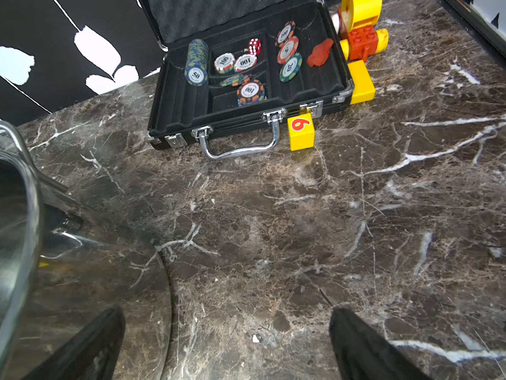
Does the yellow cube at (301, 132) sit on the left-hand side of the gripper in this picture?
no
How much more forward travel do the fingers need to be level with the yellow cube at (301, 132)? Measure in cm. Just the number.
19.2
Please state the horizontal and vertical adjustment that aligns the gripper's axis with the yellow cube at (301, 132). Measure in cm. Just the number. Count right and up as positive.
(8.9, 3.8)
